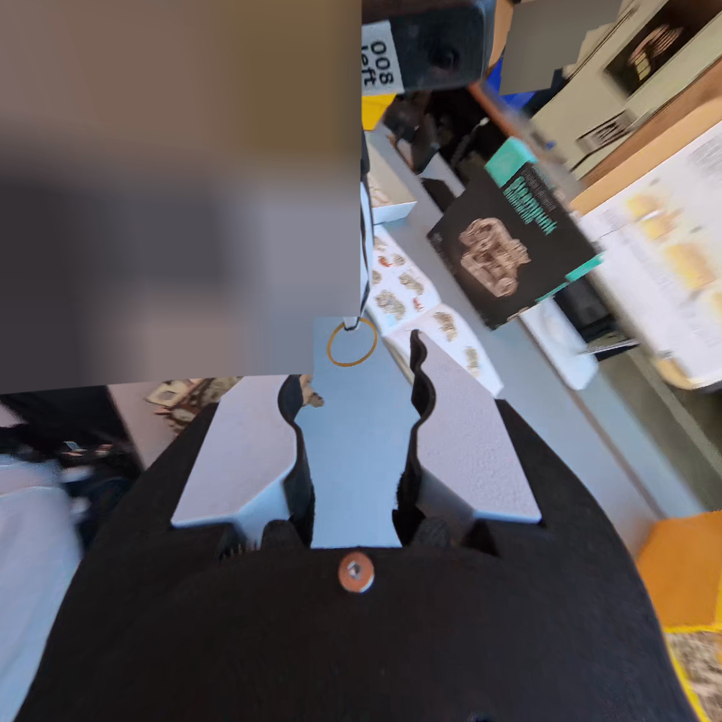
point-to-point distance the open instruction booklet at (410, 289)–the orange bin at (680, 566): 472 mm
3D distance between the black model box at (508, 242) and point (577, 580): 459 mm
the open instruction booklet at (410, 289) depth (from camera): 415 mm
the black model box at (508, 242) observed depth: 426 mm
the orange bin at (680, 566) z-depth: 365 mm
